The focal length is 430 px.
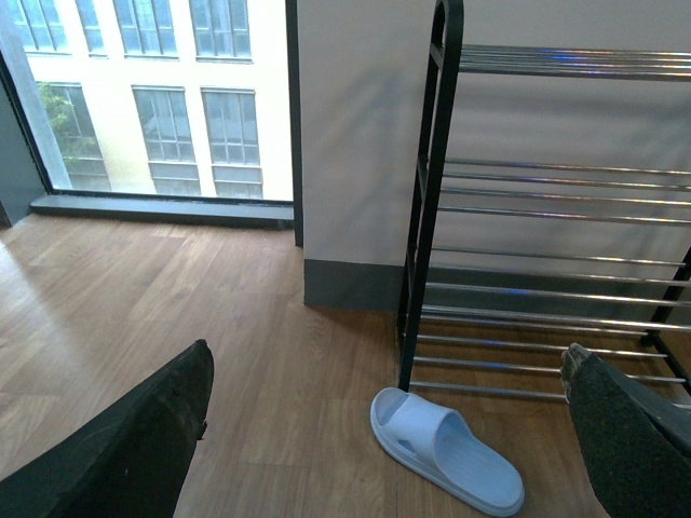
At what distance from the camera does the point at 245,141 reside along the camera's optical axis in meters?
1.285

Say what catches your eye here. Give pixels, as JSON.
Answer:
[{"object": "shoe rack", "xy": [540, 215]}, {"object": "floor-length window", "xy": [152, 96]}]

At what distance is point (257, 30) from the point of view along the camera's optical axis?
1.127 meters

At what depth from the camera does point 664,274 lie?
76.7 centimetres

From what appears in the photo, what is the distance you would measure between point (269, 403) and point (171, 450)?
0.648 meters

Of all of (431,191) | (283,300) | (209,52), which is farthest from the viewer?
(209,52)

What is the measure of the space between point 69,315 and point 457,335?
0.783 m

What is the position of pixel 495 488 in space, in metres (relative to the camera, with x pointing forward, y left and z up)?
(0.561, -0.197, -0.292)

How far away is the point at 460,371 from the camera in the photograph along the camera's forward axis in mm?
762

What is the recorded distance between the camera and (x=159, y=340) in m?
0.805

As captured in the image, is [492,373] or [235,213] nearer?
[492,373]

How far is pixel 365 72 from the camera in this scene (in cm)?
60.4

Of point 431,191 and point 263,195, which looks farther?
point 263,195

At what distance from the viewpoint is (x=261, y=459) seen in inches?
24.16

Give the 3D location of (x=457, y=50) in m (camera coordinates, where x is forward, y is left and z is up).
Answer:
(0.408, -0.107, 0.205)

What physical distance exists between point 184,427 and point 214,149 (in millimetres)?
1330

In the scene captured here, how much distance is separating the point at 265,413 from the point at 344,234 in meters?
0.327

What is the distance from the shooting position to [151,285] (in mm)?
967
